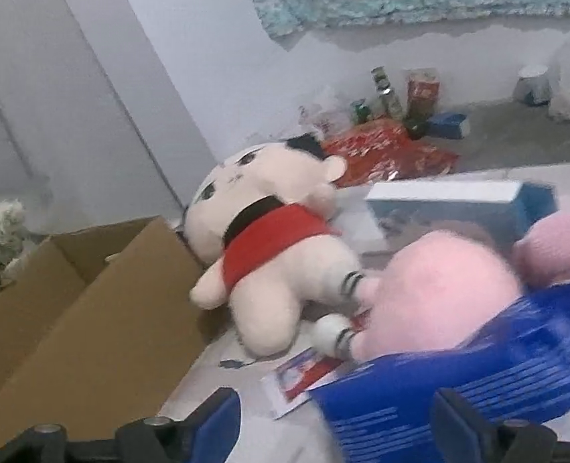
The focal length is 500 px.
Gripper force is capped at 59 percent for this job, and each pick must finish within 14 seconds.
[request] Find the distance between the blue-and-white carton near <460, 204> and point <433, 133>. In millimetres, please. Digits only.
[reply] 1482
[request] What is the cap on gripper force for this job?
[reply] Gripper force is capped at 59 percent.
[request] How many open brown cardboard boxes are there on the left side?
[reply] There is one open brown cardboard box on the left.
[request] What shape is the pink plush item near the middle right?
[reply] It is rounded, like a plump dome.
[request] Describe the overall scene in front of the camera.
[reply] Soft toys lie on a pale surface beside an open cardboard box, with shiny blue material in the foreground. Behind them are a blue-and-white carton, a crinkled red bag and some bottles near a white wall. Dark gripper parts show along the bottom edge.
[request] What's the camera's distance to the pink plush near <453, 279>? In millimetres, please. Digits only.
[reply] 262
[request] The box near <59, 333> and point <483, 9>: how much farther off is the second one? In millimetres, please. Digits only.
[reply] 1079
